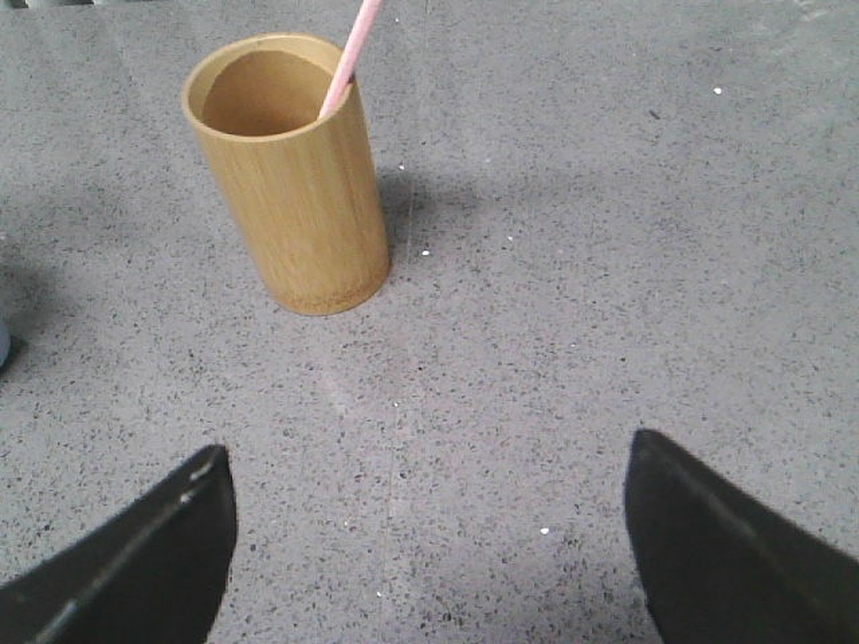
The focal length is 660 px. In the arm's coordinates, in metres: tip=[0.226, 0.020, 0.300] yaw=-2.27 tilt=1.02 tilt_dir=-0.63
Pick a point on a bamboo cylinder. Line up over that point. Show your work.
Bamboo cylinder: at (298, 176)
Where the gripper would land: below the picture
Offset right in the picture ≈ -0.069 m
Offset up in the picture ≈ 0.182 m
Picture right, in the arm's axes = (cos(yaw), sin(yaw)) = (cos(-2.27), sin(-2.27)) = (-0.644, -0.765)
Picture up, in the arm's axes = (-sin(yaw), cos(yaw)) = (0.765, -0.644)
Move = offset right × picture right + offset up × picture up = -0.069 × (-0.644, -0.765) + 0.182 × (0.765, -0.644) = (0.184, -0.064) m
Goal = tip + move = (0.226, 0.020) + (0.184, -0.064) = (0.410, -0.044) m
Length of the move = √(0.184² + (-0.064)²) = 0.195 m
Lined up before the move (within 0.02 m)? 0.195 ≥ 0.02, so no
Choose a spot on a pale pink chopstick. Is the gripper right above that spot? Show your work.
Pale pink chopstick: at (350, 52)
Where the gripper would land: below the picture
Offset right in the picture ≈ -0.039 m
Offset up in the picture ≈ 0.214 m
Picture right, in the arm's axes = (cos(yaw), sin(yaw)) = (cos(-2.27), sin(-2.27)) = (-0.644, -0.765)
Picture up, in the arm's axes = (-sin(yaw), cos(yaw)) = (0.765, -0.644)
Move = offset right × picture right + offset up × picture up = -0.039 × (-0.644, -0.765) + 0.214 × (0.765, -0.644) = (0.189, -0.108) m
Goal = tip + move = (0.226, 0.020) + (0.189, -0.108) = (0.415, -0.088) m
Length of the move = √(0.189² + (-0.108)²) = 0.218 m
Lined up (within 0.02 m)? 0.218 ≥ 0.02, so no
